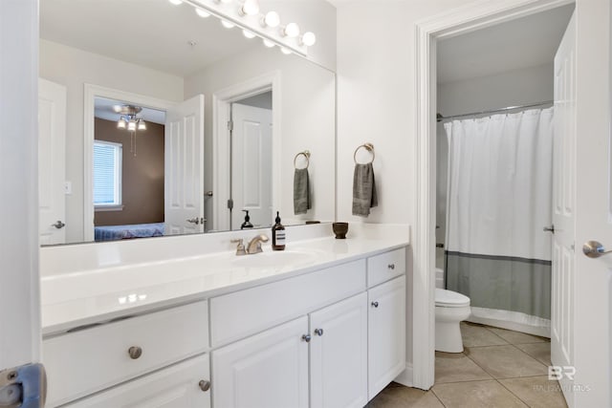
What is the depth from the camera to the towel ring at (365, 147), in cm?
219.1
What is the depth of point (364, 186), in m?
2.143
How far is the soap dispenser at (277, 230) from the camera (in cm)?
181.7
